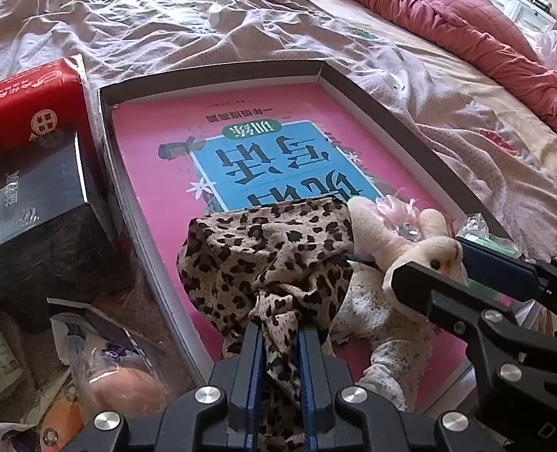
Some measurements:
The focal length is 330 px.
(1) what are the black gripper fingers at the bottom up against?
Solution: leopard-print cloth
(2) need distance the shallow grey box lid at pixel (395, 130) to the leopard-print cloth at pixel (272, 258)
Solution: 7.9 in
(3) How far away does the dark box at pixel (36, 216) sit from the point where this was shot?
Solution: 4.3 in
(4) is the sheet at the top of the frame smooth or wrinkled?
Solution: wrinkled
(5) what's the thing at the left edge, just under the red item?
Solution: a dark box
